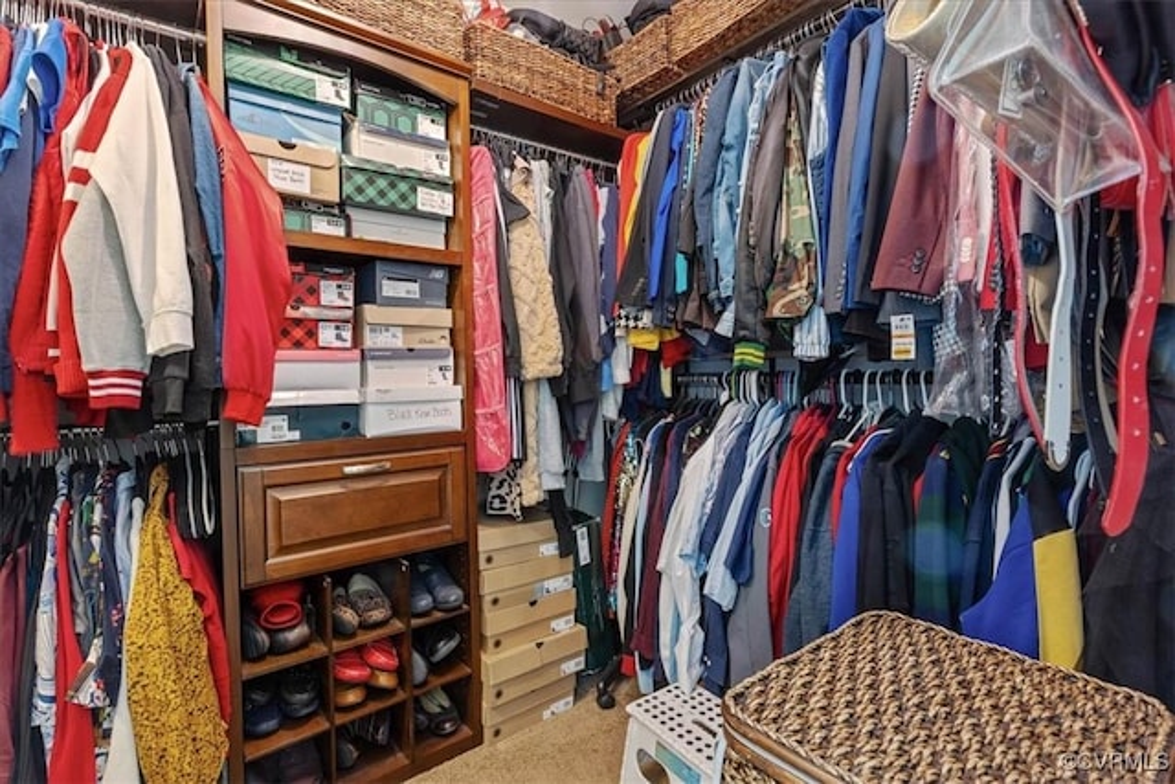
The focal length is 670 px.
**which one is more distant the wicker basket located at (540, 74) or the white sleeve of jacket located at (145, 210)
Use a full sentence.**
Of the wicker basket located at (540, 74) and the white sleeve of jacket located at (145, 210), the one sitting further away is the wicker basket.

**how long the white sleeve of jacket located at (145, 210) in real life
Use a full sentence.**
The actual length of the white sleeve of jacket located at (145, 210) is close to 2 ft.

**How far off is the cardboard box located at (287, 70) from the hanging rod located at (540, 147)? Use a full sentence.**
The distance separating the hanging rod located at (540, 147) and the cardboard box located at (287, 70) is roughly 3 ft.

